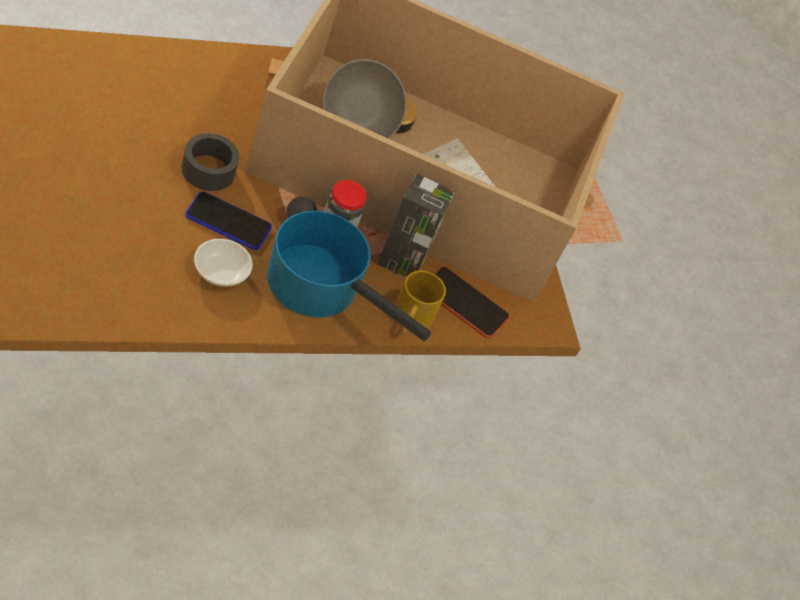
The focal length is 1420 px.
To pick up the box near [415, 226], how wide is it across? 0.08 metres
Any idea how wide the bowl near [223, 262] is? 0.10 metres
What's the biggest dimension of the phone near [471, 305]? 0.13 metres
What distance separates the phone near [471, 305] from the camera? 2.61 metres
